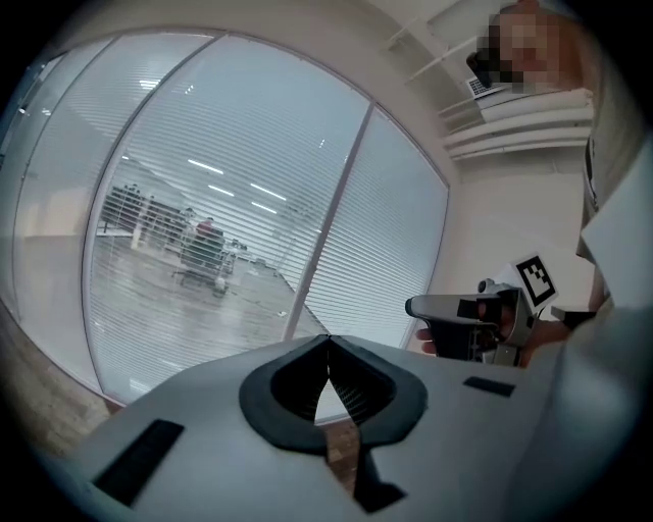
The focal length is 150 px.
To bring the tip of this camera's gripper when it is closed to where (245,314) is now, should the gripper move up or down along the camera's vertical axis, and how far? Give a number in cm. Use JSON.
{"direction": "down", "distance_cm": 17.5}

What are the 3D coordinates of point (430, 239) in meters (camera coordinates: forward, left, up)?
(1.137, -0.857, 0.186)

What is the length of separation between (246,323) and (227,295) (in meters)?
0.152

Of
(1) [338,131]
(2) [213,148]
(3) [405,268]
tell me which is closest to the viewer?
(2) [213,148]

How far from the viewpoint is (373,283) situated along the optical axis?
910 mm

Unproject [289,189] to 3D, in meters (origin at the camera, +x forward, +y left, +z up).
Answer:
(0.619, 0.164, 0.313)

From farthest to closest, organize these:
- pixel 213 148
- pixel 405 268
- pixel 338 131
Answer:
pixel 405 268
pixel 338 131
pixel 213 148

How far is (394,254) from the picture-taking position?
3.143 feet

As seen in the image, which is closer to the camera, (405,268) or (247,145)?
(247,145)

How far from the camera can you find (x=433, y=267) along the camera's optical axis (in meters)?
1.210

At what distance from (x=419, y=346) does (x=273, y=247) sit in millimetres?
1585

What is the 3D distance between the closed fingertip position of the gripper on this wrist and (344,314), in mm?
773

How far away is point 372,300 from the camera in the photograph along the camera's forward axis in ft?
3.033

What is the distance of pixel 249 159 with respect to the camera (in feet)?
1.731

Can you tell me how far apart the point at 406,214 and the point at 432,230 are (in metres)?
0.381

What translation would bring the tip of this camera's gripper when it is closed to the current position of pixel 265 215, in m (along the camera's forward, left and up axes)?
(0.485, 0.261, 0.242)

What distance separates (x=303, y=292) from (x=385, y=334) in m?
0.746

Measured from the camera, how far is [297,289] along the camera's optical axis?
2.259 feet

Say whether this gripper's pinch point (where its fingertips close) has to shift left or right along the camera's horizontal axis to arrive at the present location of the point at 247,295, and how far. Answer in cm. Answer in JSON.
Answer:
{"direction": "left", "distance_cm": 34.2}

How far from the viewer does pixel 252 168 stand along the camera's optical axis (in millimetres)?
540

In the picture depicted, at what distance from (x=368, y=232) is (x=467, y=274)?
3.956 feet

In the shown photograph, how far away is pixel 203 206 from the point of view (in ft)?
1.577

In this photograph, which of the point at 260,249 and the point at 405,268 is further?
the point at 405,268

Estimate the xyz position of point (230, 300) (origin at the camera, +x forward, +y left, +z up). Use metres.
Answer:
(0.564, 0.400, -0.161)

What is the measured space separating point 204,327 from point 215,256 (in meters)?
0.312

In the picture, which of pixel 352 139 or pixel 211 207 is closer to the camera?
pixel 211 207

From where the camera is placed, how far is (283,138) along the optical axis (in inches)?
22.36
